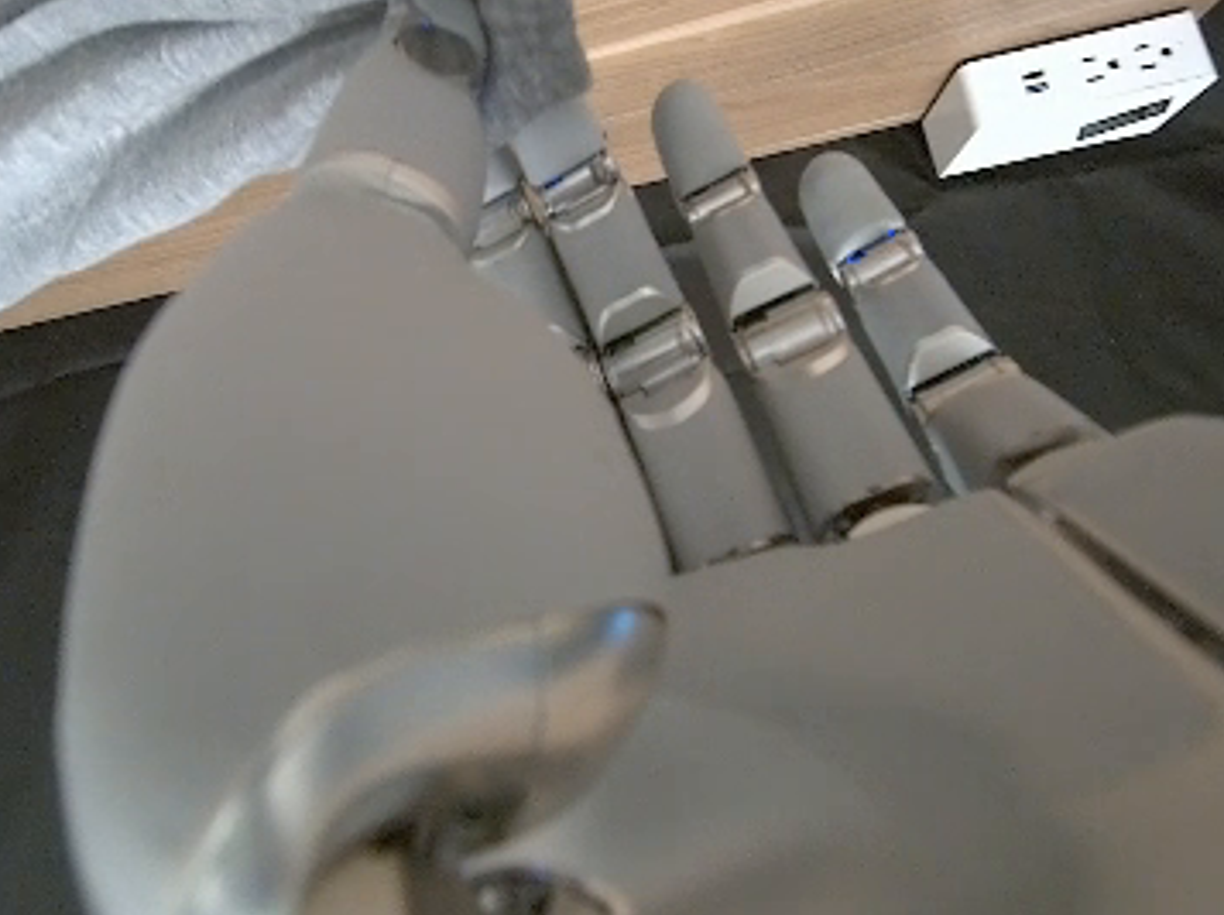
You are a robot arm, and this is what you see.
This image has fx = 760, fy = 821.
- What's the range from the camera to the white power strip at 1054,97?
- approx. 478mm
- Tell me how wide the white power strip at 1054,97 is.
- approx. 67mm
